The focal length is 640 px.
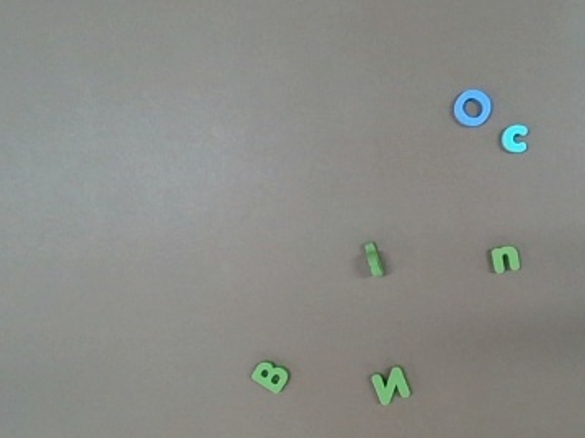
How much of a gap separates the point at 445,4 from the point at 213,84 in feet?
0.743

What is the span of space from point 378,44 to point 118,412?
17.09 inches

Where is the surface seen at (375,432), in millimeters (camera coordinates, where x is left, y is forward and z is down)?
(-81, 605, 209)

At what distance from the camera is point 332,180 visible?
60.0cm

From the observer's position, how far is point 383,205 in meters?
0.595

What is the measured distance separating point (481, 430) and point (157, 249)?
36.0cm

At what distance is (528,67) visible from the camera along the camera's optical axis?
575 millimetres

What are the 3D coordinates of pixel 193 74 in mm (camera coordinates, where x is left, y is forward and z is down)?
(90, 611, -134)

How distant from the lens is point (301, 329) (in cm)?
60.9

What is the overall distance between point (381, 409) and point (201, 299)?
0.670 feet

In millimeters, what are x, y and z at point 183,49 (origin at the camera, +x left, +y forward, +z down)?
(99, 611, -156)

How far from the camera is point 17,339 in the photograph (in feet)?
2.107

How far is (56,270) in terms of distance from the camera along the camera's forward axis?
2.082 ft

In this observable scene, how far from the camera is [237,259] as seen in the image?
2.013 feet

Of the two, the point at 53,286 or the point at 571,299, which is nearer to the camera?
the point at 571,299

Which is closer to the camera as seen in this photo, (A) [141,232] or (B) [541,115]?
(B) [541,115]

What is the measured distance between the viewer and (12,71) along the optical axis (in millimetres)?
631

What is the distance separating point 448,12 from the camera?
1.907 feet

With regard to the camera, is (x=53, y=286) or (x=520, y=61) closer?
(x=520, y=61)

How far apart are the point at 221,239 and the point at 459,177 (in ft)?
0.765

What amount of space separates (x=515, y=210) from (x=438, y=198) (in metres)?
0.073
